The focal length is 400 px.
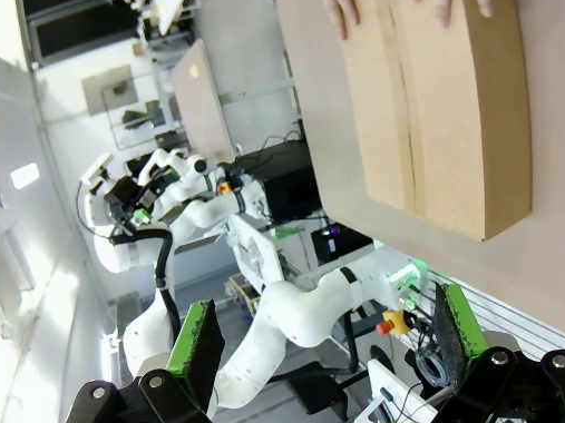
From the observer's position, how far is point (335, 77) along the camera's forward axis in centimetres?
81.3

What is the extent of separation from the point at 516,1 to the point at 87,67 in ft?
19.104

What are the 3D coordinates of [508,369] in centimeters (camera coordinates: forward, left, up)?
(8.6, -5.7, -4.0)

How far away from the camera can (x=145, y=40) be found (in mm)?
5021

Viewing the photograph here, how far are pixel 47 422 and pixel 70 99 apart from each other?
4306 millimetres

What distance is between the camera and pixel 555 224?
0.434 m

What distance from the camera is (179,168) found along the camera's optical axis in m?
2.079

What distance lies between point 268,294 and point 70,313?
12.542 ft

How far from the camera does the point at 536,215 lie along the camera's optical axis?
1.507 ft

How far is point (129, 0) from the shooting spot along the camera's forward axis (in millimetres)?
4717

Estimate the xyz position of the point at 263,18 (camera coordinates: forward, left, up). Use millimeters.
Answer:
(2948, 166, 1517)

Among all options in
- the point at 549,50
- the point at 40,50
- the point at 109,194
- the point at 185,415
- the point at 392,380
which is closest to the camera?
the point at 185,415

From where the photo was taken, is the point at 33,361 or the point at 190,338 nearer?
the point at 190,338

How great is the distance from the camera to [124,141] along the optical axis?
17.811 feet

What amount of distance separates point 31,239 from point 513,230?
4113 mm

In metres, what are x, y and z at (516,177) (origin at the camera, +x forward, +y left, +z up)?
(0.434, -0.282, 0.041)

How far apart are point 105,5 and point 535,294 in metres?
6.090

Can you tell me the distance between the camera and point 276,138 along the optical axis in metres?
3.491

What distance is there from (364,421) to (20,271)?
3.077 m

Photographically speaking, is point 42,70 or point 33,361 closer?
point 33,361

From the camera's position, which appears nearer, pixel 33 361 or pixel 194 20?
pixel 33 361

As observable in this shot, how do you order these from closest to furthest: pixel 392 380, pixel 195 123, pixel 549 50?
pixel 549 50
pixel 392 380
pixel 195 123

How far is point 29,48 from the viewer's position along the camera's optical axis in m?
4.617
